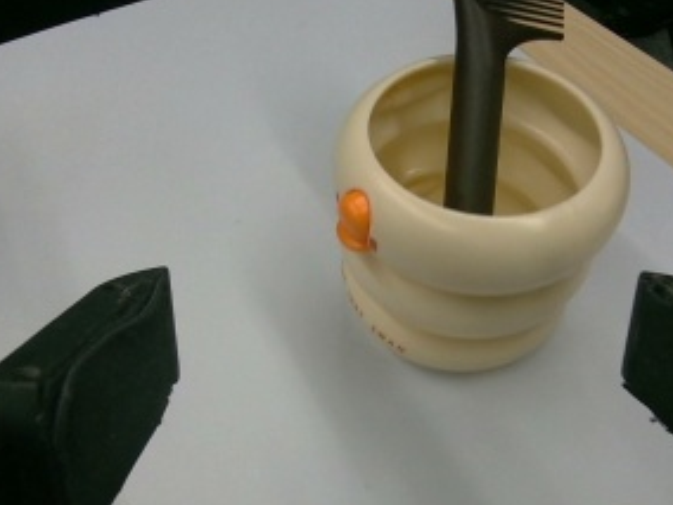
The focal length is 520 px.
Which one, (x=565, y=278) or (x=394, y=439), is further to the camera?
(x=394, y=439)

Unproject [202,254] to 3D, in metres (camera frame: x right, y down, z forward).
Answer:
(-0.070, 0.001, 0.274)

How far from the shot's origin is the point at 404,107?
0.206 metres

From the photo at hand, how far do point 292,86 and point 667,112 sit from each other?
253 millimetres

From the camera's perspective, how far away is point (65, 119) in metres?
0.346

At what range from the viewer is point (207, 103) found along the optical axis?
34.6 cm

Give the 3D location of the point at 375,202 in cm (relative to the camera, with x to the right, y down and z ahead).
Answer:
(1.2, -1.6, 16.3)

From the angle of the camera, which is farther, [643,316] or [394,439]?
[394,439]

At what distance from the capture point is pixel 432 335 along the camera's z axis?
0.652 feet

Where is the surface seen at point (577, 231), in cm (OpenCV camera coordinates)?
(7.3, -0.6, 15.3)

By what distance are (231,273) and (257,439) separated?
3.41 inches

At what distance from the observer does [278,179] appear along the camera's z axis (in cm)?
30.2

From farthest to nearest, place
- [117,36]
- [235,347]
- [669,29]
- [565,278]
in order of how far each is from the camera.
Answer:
[669,29], [117,36], [235,347], [565,278]

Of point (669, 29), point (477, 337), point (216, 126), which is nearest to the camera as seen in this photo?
point (477, 337)

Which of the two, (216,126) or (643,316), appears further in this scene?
(216,126)

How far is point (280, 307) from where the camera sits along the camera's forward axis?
25.2cm

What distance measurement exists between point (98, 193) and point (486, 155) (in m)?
0.229

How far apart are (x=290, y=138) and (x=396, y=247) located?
7.03 inches

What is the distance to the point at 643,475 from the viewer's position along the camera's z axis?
0.195 m

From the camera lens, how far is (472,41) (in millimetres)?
179

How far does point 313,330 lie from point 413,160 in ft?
0.300

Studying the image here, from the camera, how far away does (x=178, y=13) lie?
1.346 ft

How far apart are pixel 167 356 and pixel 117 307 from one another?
1.3 centimetres
